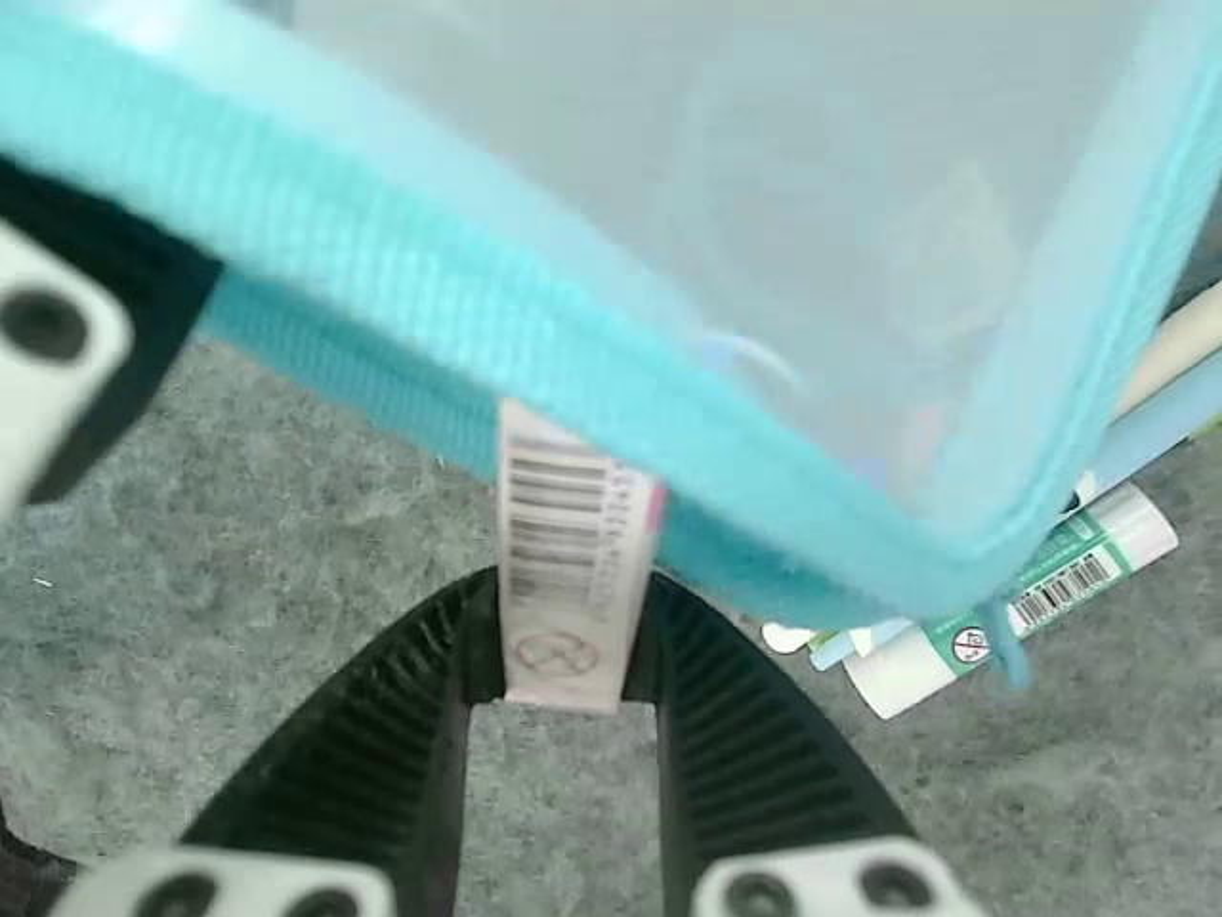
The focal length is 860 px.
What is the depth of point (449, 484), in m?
0.21
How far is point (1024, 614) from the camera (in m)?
0.21
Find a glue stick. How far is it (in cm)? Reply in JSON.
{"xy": [1041, 595], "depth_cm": 20.6}
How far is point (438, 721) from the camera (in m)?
0.10
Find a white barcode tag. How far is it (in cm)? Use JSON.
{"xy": [558, 526], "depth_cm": 10.1}
